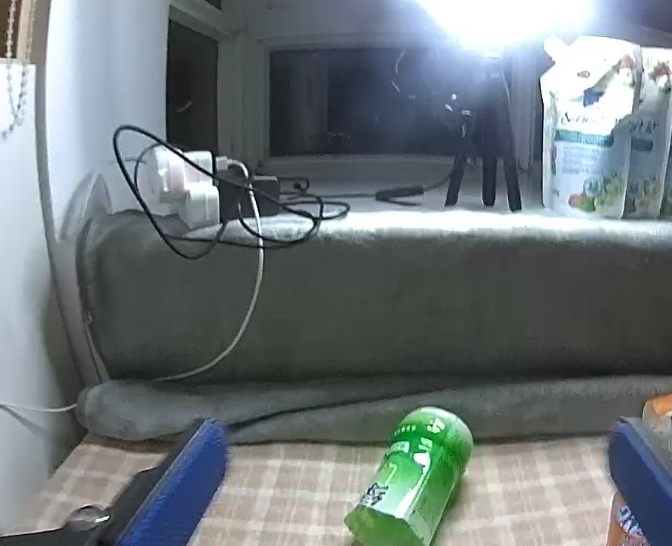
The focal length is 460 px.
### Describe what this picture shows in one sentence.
A green bottle lies on a plaid surface between two blue gripper fingers, with a grey fabric-covered ledge behind it holding tangled cables, a bright light on a tripod and some pouches.

### Estimate, in the real 3D scene, the distance from the green cup located at (412, 486) to point (51, 341). Answer in inches. No need to be exact. Answer in JSON.
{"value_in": 17}

### Which has the larger depth value, point (57, 503) or point (50, 337)? Answer in JSON.
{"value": "point (50, 337)"}

### how far away is point (400, 135) from the camera in this shot
Answer in inches. No need to be exact. Answer in JSON.
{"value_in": 45}

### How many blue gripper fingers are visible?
There are two blue gripper fingers.

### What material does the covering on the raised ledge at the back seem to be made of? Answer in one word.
Fabric

### Looking at this photo, what's the depth of the green cup located at (412, 486) in inches? No need to be exact. Answer in JSON.
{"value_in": 11}

